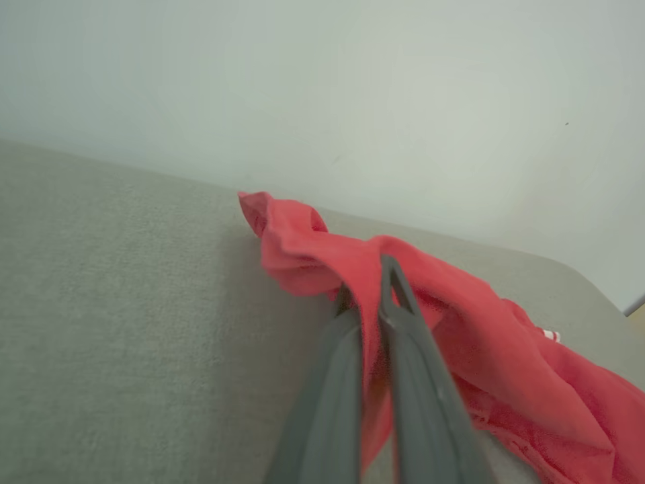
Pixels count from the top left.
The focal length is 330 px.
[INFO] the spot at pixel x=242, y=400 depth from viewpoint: 17.7 cm.
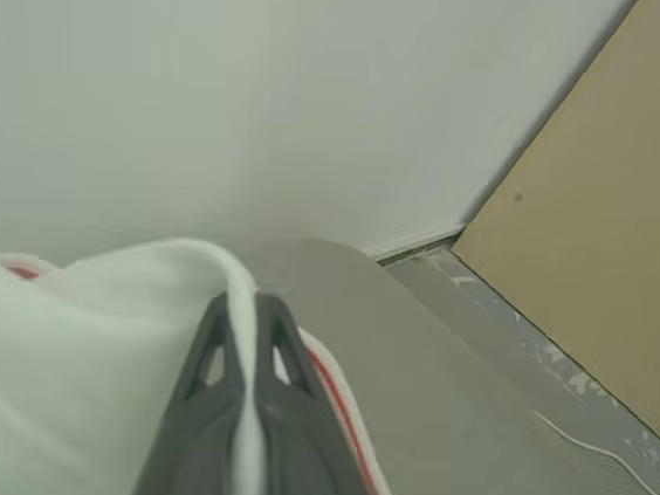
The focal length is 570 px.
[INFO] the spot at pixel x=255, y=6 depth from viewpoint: 56.1 cm.
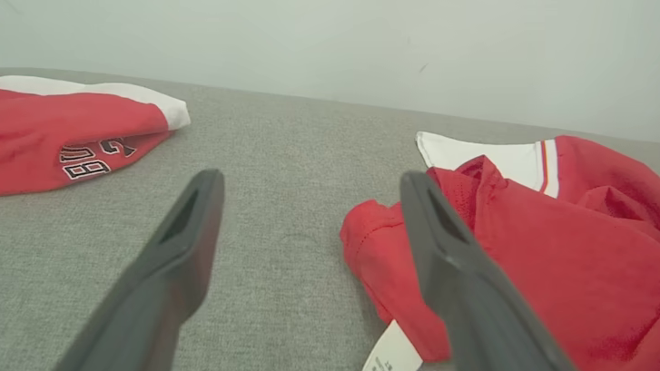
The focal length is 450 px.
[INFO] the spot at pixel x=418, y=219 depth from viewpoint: 9.7 cm.
